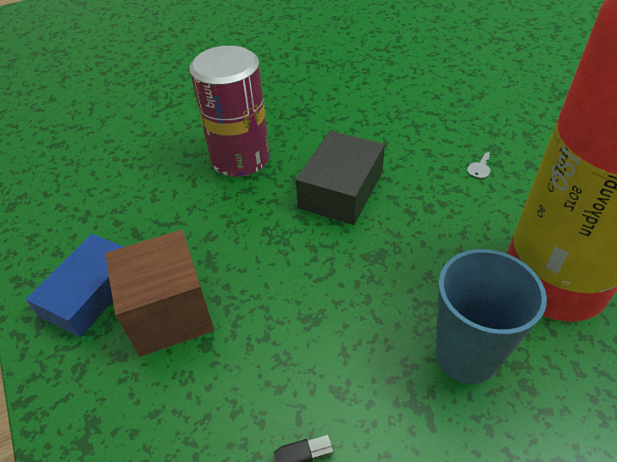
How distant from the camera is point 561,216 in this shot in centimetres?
36.0

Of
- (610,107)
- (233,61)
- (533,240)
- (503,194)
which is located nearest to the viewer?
(610,107)

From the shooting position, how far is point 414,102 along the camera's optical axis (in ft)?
2.09

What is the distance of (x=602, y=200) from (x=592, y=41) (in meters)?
0.10

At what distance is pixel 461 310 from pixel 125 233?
32.3cm

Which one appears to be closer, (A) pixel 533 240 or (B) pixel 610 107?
(B) pixel 610 107

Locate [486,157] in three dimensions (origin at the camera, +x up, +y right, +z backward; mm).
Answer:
(79, 192, -560)

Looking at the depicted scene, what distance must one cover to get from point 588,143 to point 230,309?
11.64 inches

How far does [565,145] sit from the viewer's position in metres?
0.34

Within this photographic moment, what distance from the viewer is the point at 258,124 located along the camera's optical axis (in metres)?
0.52

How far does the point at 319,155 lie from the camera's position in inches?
20.24

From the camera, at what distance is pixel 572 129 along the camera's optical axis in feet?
1.07

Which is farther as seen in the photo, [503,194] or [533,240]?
[503,194]

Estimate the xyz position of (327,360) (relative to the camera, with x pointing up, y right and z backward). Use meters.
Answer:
(-0.102, 0.015, -0.410)

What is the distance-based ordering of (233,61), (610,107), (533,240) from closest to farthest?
1. (610,107)
2. (533,240)
3. (233,61)

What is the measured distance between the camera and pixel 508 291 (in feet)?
1.22

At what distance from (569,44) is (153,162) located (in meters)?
0.58

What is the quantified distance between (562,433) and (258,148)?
36.5 centimetres

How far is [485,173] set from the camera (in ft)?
1.78

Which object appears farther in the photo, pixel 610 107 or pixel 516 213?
pixel 516 213

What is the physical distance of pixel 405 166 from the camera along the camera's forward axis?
55.9 centimetres

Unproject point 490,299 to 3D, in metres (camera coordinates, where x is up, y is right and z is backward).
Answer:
(-0.051, 0.135, -0.389)

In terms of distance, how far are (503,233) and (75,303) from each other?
1.264 ft
